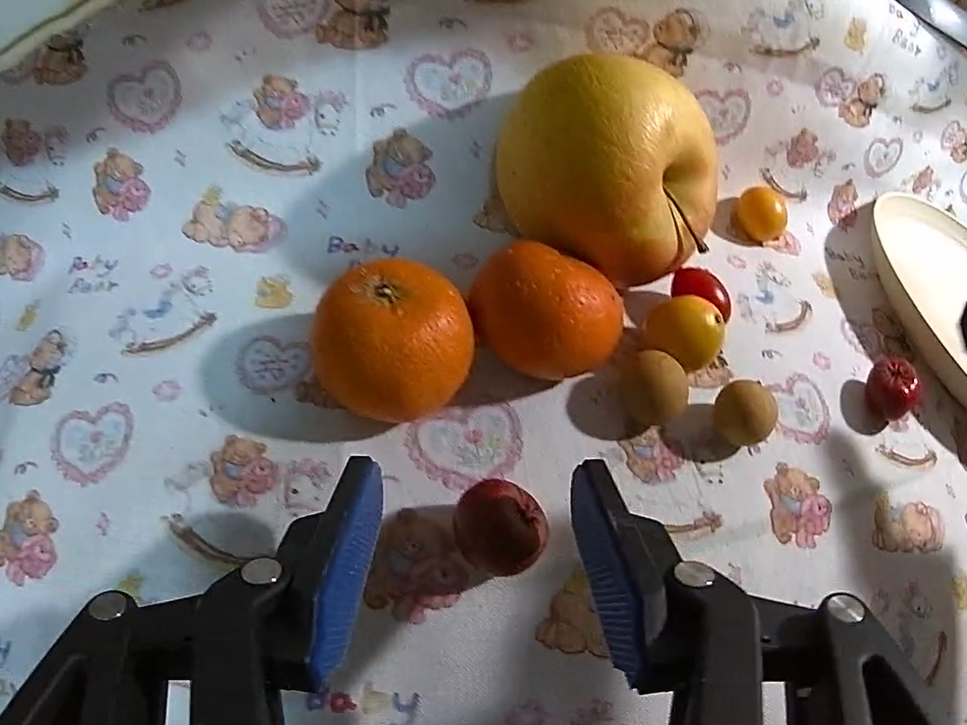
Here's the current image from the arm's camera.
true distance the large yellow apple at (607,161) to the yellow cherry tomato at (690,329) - 6.3 centimetres.
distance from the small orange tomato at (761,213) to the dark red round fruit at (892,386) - 10.8 centimetres.
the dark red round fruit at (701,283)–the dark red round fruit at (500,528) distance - 12.4 centimetres.
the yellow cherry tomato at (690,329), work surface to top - 2.8 centimetres.
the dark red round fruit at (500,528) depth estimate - 12.6 centimetres.
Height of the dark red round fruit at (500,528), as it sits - 2.2 centimetres.
